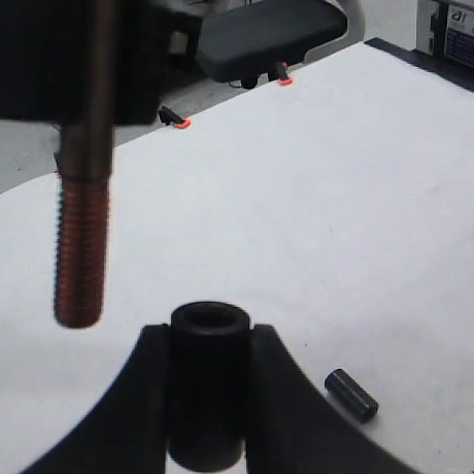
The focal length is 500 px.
[INFO] the black sleeve located at (207, 384) vs the loose sleeve located at (351, 394) closest: the black sleeve
[INFO] the loose sleeve located at (351, 394) - width: 1.8 cm
